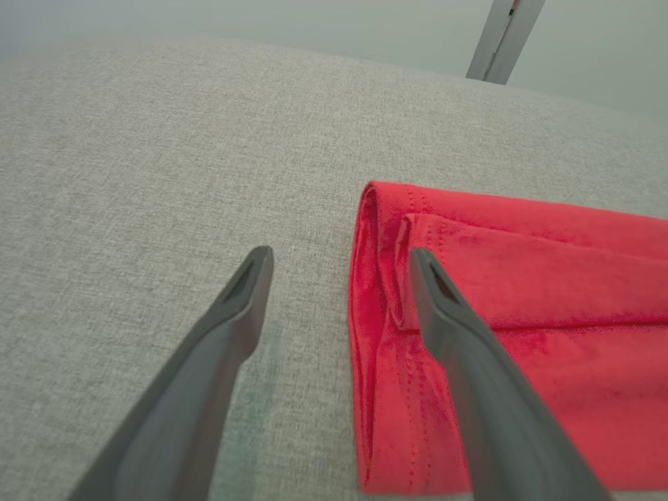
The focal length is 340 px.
By my estimate, the spot at <211, 218> is 156 mm from the camera.
The depth of the garment at <581, 291> is 134 mm.
The Euclidean distance from the spot at <204, 433> to the garment at <581, 291> measures 142 mm.
How much farther the spot at <527, 152> is than the spot at <204, 433> from the camera: 160 mm.
Ranking the spot at <639, 140> and the spot at <483, 432> by depth, the farther comes out as the spot at <639, 140>.
Of the spot at <138, 476> and the spot at <85, 380>, the one nearer the lens is the spot at <138, 476>.
